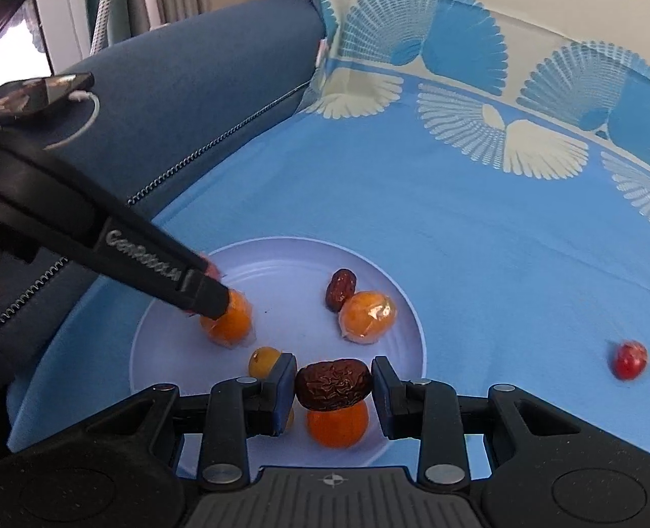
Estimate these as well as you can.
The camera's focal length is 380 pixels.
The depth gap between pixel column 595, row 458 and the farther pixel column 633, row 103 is 32.3 cm.
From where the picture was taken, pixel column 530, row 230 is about 34.0 cm away.
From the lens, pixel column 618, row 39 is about 33.6 cm away.
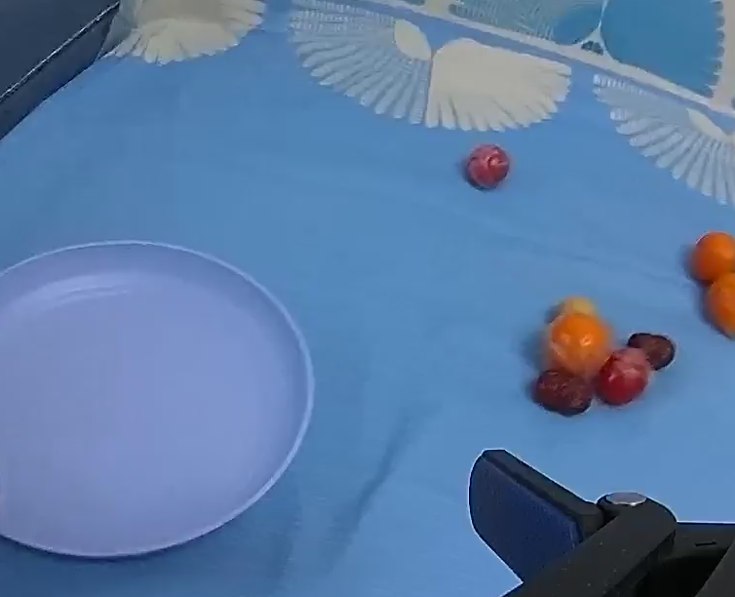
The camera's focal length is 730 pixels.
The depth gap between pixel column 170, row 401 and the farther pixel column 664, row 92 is 30.0 cm.
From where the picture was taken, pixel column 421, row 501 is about 33.6 cm away.
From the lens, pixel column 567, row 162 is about 56.1 cm away.
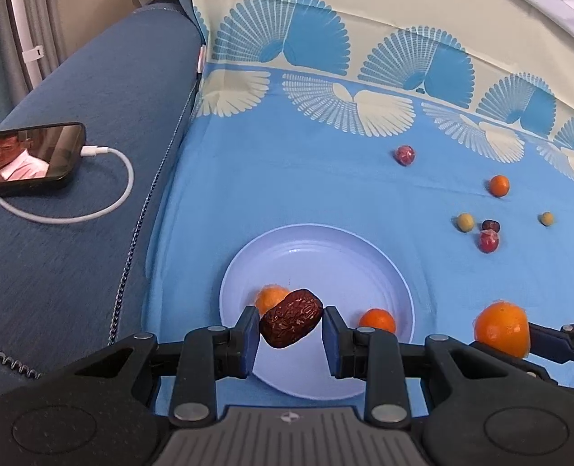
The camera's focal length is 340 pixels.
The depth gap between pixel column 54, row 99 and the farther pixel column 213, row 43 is 26.9 cm.
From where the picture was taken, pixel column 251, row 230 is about 39.7 cm away.
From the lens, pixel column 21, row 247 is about 17.8 cm away.
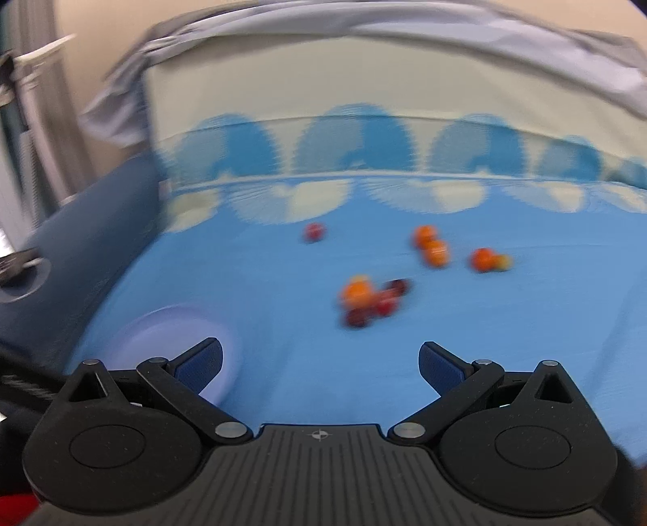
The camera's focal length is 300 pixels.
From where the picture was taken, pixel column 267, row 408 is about 27.9 cm away.
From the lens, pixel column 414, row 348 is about 31.6 cm away.
